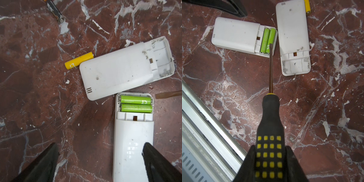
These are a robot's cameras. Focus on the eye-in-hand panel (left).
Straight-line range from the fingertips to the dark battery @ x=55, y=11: 17.7 centimetres.
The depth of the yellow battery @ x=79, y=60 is 15.0 centimetres.
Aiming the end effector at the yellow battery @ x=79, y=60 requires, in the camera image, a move up.
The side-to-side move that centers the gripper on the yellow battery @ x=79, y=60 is 2.9 centimetres to the left.
